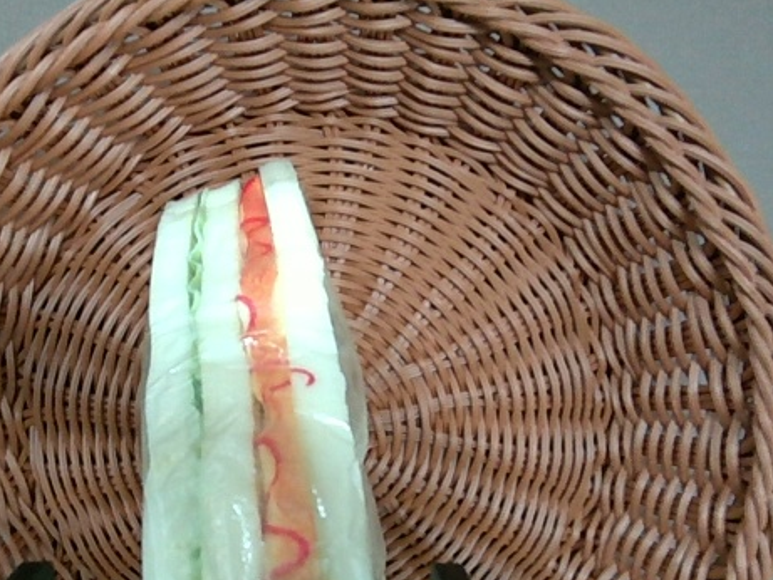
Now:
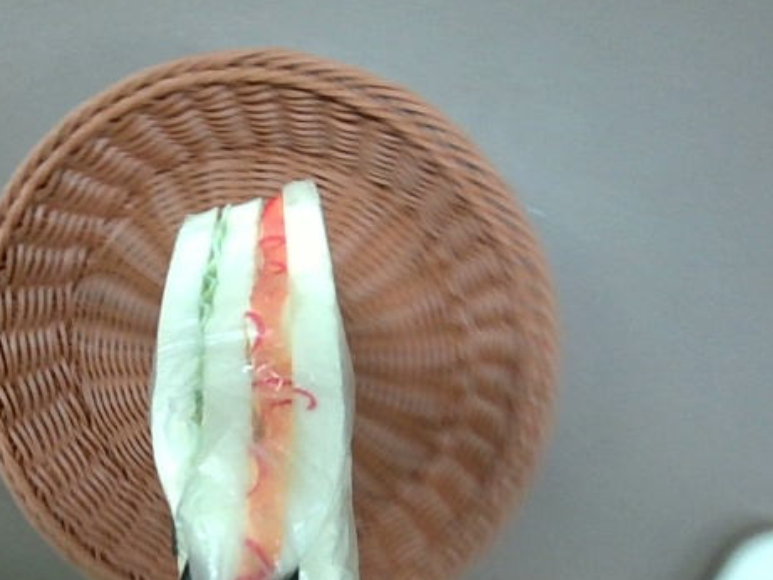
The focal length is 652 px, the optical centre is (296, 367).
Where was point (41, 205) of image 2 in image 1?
[5, 148]
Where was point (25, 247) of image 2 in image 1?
out of view
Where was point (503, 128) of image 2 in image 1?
hidden
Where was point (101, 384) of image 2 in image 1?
[60, 442]
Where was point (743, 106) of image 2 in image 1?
out of view
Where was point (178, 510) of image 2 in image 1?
moved
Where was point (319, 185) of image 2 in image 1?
[434, 181]
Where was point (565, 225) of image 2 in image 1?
hidden
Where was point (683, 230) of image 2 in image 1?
out of view
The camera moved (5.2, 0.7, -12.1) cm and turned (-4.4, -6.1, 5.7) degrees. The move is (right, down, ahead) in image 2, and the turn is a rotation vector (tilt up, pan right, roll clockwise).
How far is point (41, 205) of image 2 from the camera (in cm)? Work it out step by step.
Same point in image 1: (5, 148)
Lens distortion: small
Corrected for the turn = (5, 148) rotated by (4.4, 6.1, -5.7) degrees = (56, 128)
Disparity in y = 128 − 205 = -77 px
Pixels from centre = 128 − 367 = -239 px
Depth = (focal length × move down − pixels from centre × move ahead) / disparity = (652 × 0.7 − (-239) × (-12.1)) / (-77) = (456.4 − 2891.9) / (-77) = -2435.5 / (-77) = 31.6 cm
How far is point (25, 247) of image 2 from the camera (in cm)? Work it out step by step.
Same point in image 1: out of view, so can't triangulate
Depth ≈ 33.0 cm
